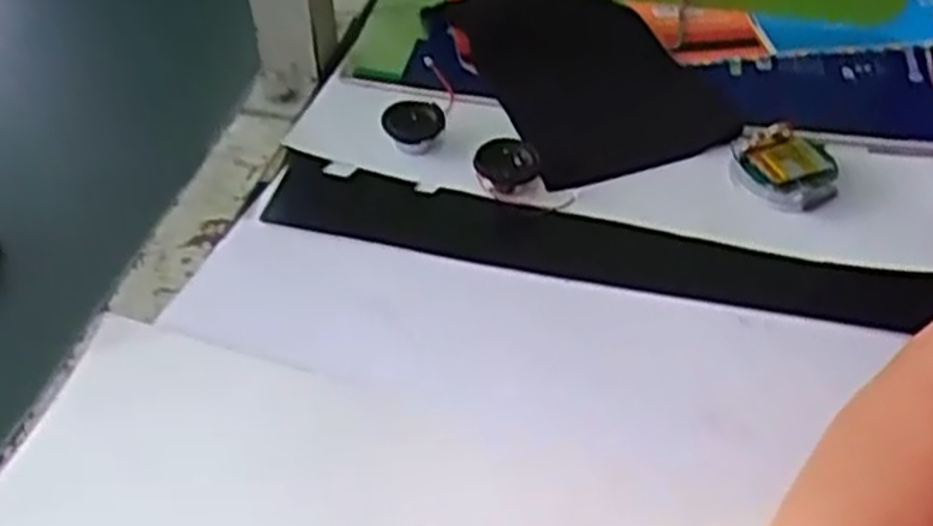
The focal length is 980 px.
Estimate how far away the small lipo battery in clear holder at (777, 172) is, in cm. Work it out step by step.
Endpoints: (730, 167), (838, 167)
True size ≈ 6.3 cm
Size in the image = 838 - 730 = 108 px
Depth = focal length * true size / size in the image = 980 * 6.3 / 108 = 57.2 cm
